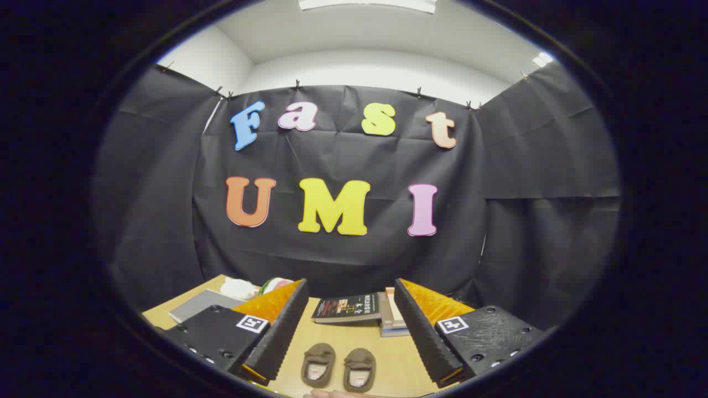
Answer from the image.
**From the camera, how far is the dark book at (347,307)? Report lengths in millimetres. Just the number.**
569

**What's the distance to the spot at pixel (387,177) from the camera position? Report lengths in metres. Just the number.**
0.913

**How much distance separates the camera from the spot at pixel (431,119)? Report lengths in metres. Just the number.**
0.947

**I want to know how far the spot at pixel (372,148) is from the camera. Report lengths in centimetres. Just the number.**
92.0

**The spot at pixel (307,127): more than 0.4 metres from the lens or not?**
Yes

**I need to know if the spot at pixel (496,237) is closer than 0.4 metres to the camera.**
No

